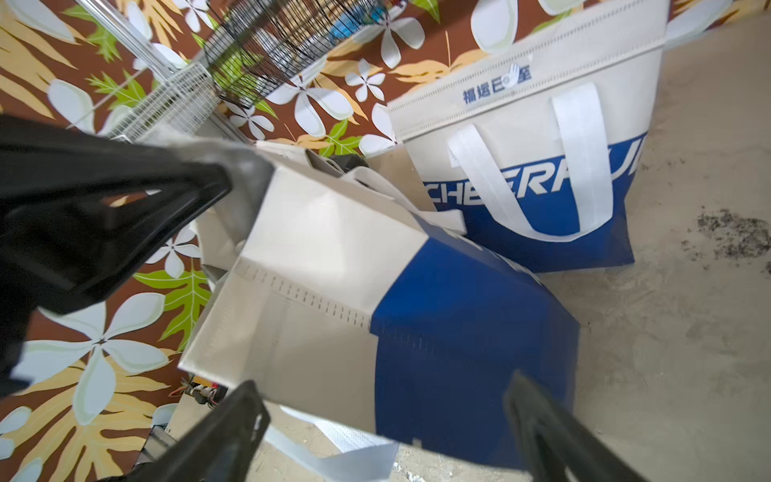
Question: Is the bag seen at (416, 326) rightward of where the gripper currently is? True or false?
Answer: True

Question: What's the approach-axis offset to the bag seen at (416, 326) from the fingertips?
Answer: 5.7 centimetres

